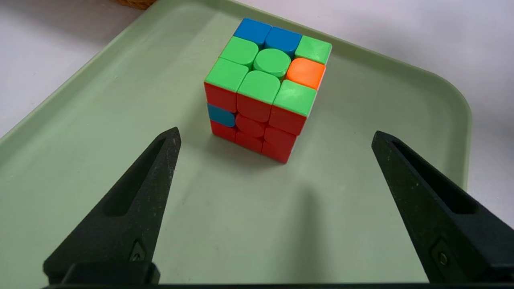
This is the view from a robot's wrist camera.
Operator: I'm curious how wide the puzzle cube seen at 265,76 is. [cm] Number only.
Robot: 5.4
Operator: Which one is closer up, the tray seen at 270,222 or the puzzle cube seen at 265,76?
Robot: puzzle cube
